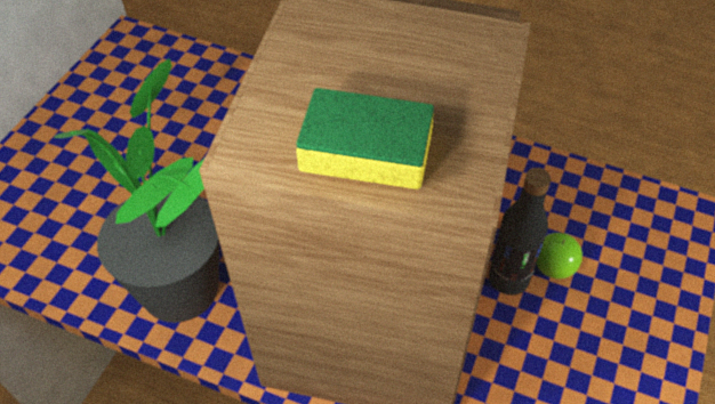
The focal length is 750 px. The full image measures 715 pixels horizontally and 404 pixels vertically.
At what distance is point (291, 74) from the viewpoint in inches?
27.57

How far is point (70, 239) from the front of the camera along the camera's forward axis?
1122mm

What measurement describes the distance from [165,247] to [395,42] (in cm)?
41.2

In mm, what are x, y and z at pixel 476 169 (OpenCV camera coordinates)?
(101, -28, 631)

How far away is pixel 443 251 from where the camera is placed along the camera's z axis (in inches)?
24.98

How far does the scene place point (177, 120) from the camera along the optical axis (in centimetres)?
126.1

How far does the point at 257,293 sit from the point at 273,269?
2.35 inches

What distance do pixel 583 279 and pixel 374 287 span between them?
475 mm

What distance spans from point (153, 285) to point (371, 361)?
0.921 ft

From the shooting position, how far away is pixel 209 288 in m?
1.006

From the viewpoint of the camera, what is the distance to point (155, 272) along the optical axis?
0.929m

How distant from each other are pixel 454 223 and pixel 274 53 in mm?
251

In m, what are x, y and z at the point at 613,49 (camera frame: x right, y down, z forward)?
(0.841, -0.501, 2.426)

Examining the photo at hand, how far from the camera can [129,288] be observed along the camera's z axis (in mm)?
938

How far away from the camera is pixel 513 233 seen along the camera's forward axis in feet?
3.104

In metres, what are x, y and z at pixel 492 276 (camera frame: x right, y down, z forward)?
(0.190, 0.105, 1.050)

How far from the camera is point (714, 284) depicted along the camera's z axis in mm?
1060

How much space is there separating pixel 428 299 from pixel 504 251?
1.013 ft
